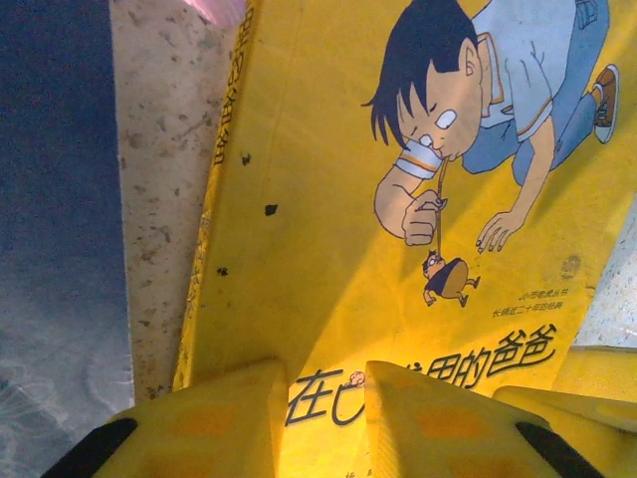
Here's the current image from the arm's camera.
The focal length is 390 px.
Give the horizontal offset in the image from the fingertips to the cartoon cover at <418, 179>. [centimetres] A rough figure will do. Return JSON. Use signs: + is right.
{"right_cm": 2}

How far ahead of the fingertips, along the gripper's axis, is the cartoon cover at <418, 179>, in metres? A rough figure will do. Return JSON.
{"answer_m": 0.02}

